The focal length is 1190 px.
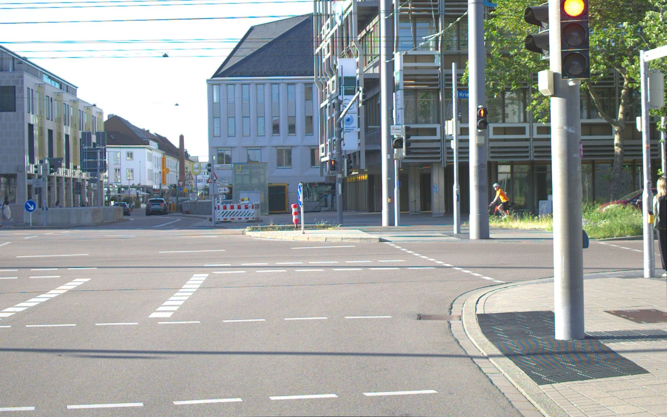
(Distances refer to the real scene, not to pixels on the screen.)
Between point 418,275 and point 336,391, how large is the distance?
1094 centimetres

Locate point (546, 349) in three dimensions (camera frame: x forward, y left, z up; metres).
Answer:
(10.95, -1.98, -1.32)

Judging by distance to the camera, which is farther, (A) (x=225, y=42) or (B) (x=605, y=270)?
(A) (x=225, y=42)

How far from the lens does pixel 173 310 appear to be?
47.1 feet

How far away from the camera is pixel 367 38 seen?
66.9 m

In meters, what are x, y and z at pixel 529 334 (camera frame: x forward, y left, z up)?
(11.86, -1.97, -1.29)

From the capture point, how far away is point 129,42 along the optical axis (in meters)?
33.7

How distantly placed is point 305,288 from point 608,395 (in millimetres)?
9386

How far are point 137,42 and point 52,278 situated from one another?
50.7 ft

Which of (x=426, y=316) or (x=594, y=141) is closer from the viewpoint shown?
(x=426, y=316)

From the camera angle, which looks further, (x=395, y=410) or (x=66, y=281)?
(x=66, y=281)

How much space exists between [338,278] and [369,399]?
11.0 m

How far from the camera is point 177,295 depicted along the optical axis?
16.5 meters

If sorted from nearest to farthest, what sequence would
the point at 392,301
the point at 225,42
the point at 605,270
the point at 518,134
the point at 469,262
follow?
the point at 392,301 < the point at 605,270 < the point at 469,262 < the point at 225,42 < the point at 518,134

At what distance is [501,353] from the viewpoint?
10.9m

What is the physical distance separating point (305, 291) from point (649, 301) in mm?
4882

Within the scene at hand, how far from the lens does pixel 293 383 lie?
9097 mm

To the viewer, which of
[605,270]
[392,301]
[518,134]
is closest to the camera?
[392,301]

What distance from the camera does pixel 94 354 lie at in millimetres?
10624

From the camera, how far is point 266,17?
3722 centimetres

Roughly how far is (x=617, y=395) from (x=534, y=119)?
6006cm

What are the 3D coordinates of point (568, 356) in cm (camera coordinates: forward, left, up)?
(1079, -215, -137)

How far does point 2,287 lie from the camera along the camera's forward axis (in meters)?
18.0
